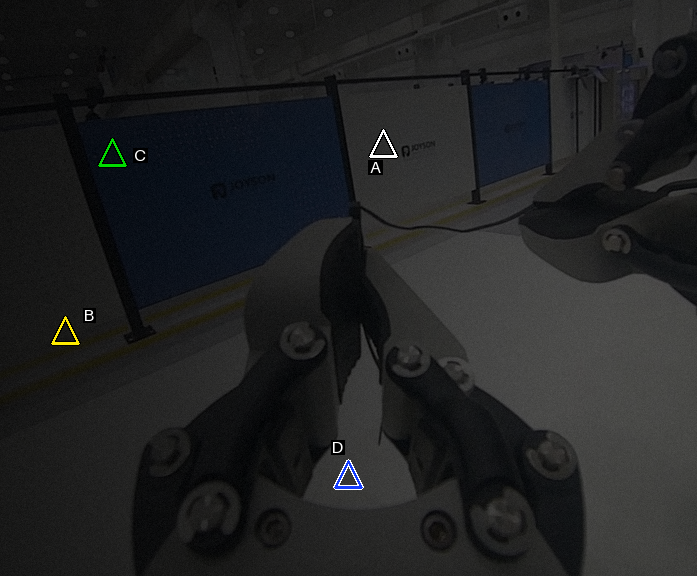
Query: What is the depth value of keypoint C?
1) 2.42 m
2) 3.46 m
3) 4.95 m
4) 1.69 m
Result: 4) 1.69 m
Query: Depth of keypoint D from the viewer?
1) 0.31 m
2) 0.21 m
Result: 1) 0.31 m
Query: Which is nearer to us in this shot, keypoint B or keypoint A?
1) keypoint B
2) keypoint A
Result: 1) keypoint B
